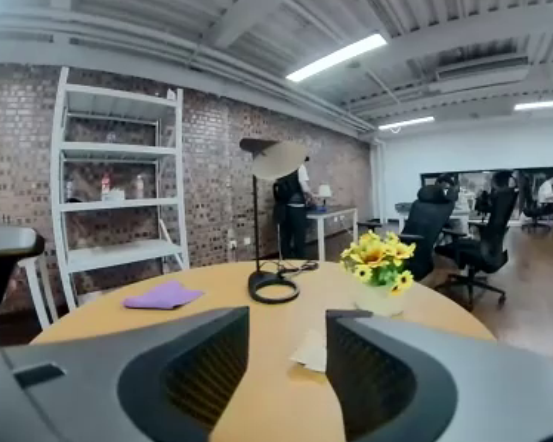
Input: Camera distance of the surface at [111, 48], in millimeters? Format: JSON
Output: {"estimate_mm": 1639}
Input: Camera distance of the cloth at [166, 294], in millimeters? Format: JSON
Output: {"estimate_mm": 594}
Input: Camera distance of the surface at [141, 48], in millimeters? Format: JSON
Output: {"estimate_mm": 1650}
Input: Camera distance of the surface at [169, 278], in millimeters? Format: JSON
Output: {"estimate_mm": 774}
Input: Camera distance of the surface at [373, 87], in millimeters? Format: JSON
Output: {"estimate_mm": 3493}
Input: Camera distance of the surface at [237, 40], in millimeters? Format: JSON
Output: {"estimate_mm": 2247}
